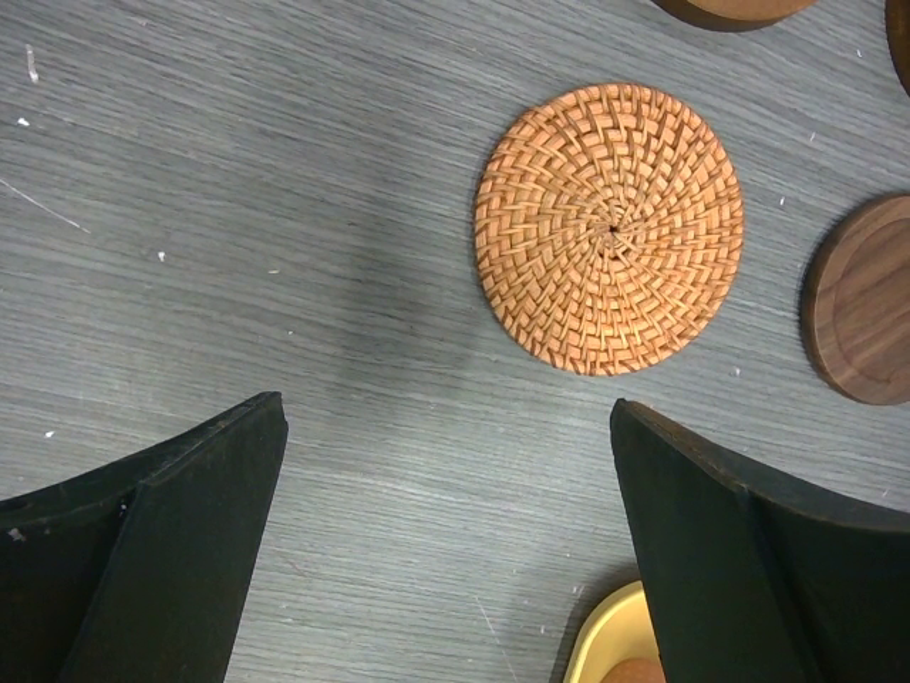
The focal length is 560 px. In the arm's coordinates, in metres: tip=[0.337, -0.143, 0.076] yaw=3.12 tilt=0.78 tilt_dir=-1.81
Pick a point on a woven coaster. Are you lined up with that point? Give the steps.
Woven coaster: pixel (607, 238)
Going straight down, the gripper lands at: (416, 369)
Offset right in the picture ~ 0.070 m
Offset up in the picture ~ 0.049 m
Picture right, in the arm's axes = (cos(yaw), sin(yaw)) = (cos(3.12), sin(3.12)) = (-1.000, 0.022)
Picture up, in the arm's axes = (-sin(yaw), cos(yaw)) = (-0.022, -1.000)
Move = offset right * picture right + offset up * picture up = 0.070 * (-1.000, 0.022) + 0.049 * (-0.022, -1.000) = (-0.071, -0.047) m
Target = tip + move = (0.337, -0.143) + (-0.071, -0.047) = (0.266, -0.190) m
Distance to move = sqrt((-0.071)**2 + (-0.047)**2) = 0.085 m
Lined up (within 0.02 m)? 0.085 >= 0.02, so no
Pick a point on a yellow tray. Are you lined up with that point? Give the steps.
Yellow tray: pixel (617, 632)
Going straight down, the gripper lands at: (416, 369)
Offset right in the picture ~ 0.082 m
Offset up in the picture ~ -0.112 m
Picture right, in the arm's axes = (cos(yaw), sin(yaw)) = (cos(3.12), sin(3.12)) = (-1.000, 0.022)
Picture up, in the arm's axes = (-sin(yaw), cos(yaw)) = (-0.022, -1.000)
Move = offset right * picture right + offset up * picture up = 0.082 * (-1.000, 0.022) + (-0.112) * (-0.022, -1.000) = (-0.080, 0.114) m
Target = tip + move = (0.337, -0.143) + (-0.080, 0.114) = (0.257, -0.029) m
Distance to move = sqrt((-0.080)**2 + 0.114**2) = 0.139 m
Lined up (within 0.02 m)? 0.139 >= 0.02, so no
